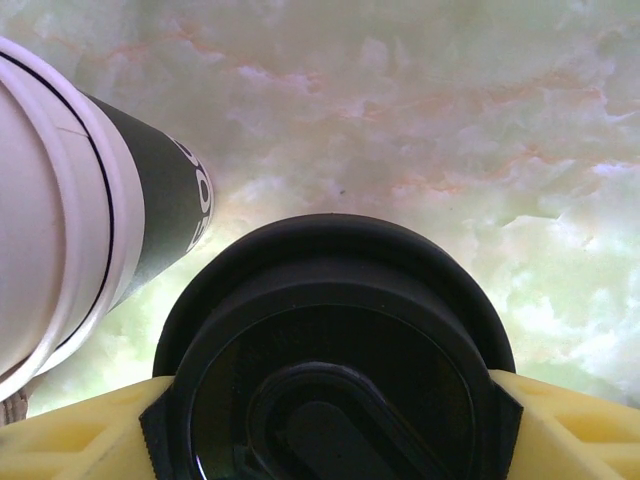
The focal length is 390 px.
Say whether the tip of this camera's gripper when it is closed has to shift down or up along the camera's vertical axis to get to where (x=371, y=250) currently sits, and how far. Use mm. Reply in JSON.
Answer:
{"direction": "up", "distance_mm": 34}

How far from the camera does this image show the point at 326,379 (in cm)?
7.7

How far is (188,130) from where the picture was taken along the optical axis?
0.195 metres

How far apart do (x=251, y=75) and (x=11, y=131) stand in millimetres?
138

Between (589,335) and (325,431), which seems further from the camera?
(589,335)

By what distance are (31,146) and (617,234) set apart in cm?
23.2

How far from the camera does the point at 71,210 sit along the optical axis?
0.247ft

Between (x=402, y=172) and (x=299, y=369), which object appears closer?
(x=299, y=369)

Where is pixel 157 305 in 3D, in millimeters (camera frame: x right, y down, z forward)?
(-89, 35, 209)

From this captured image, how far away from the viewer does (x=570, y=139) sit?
18.5 cm

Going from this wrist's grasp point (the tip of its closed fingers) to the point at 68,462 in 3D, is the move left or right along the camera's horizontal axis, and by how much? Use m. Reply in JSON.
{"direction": "left", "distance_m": 0.040}

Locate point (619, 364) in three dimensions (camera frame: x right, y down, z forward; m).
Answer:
(0.154, 0.064, 0.200)

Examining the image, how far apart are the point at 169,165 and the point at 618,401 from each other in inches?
9.68

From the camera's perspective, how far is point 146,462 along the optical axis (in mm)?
73

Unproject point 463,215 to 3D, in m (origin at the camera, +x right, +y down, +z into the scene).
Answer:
(0.070, -0.013, 0.193)

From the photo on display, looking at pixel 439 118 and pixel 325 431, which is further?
pixel 439 118

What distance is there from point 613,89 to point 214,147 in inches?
7.58

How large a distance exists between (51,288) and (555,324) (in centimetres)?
21.5

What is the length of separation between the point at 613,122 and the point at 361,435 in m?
0.192

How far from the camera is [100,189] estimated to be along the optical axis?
8.7 centimetres

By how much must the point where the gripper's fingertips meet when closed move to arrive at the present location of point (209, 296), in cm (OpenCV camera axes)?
(-2.9, -2.3, 0.1)

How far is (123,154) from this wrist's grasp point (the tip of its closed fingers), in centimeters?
7.9

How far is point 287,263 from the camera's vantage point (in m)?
0.087

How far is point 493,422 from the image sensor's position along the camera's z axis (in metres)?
0.080

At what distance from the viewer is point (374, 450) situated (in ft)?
0.259
